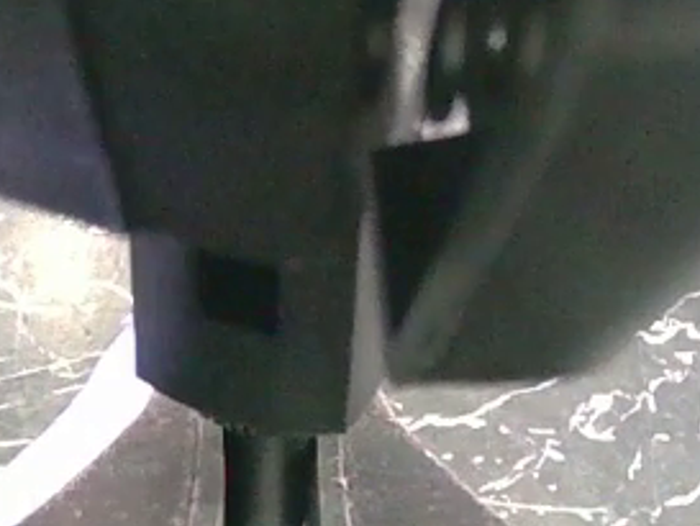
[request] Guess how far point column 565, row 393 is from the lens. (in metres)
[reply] 0.365
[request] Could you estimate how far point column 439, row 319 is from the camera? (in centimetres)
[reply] 5.9
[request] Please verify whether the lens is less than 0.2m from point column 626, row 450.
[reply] no
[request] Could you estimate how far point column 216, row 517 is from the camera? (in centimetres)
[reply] 8.2
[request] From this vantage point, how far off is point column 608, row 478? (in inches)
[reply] 13.8
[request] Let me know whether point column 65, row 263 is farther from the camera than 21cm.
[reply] yes
